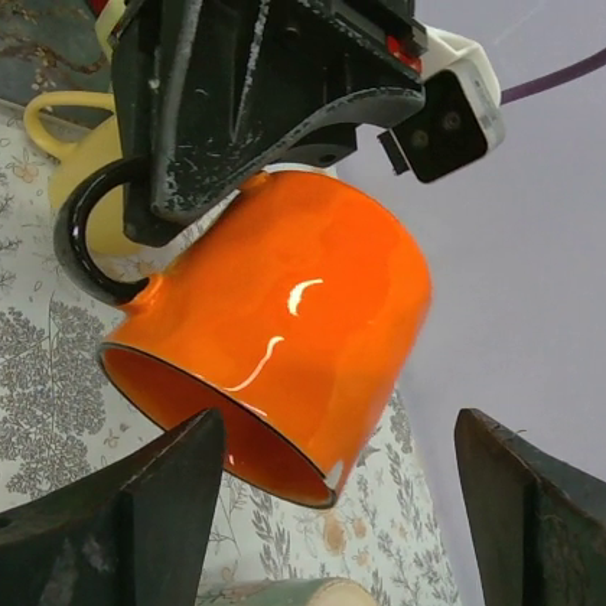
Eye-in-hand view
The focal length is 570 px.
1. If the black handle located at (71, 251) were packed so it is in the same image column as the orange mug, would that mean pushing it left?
no
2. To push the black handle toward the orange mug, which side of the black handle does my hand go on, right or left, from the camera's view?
left
